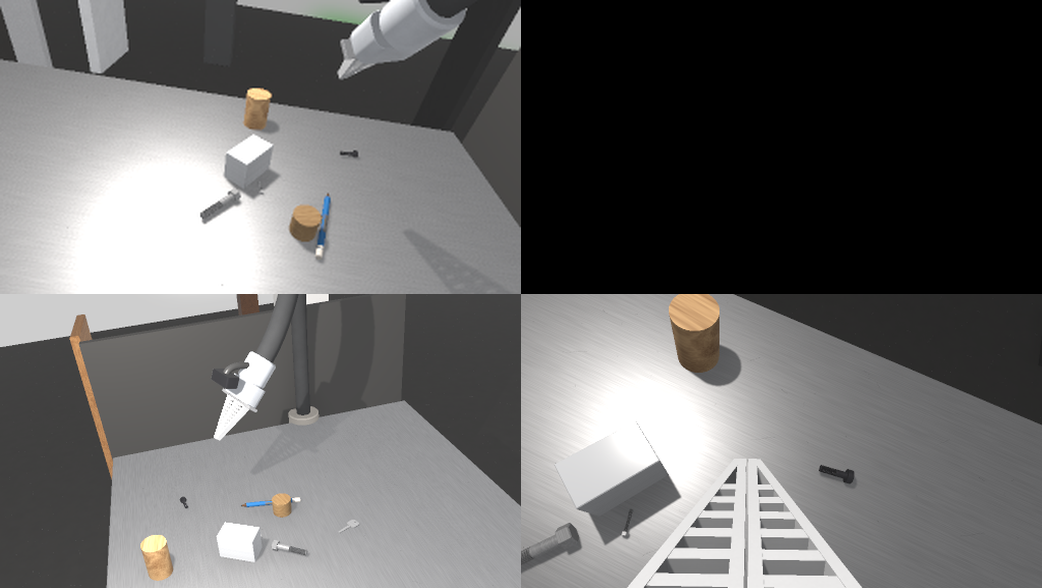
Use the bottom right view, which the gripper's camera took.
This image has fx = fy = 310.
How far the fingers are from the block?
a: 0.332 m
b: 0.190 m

b: 0.190 m

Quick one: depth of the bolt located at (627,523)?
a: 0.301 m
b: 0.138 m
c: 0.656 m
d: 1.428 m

a: 0.301 m

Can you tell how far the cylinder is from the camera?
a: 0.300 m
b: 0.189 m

a: 0.300 m

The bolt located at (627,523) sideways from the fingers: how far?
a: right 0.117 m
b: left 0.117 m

b: left 0.117 m

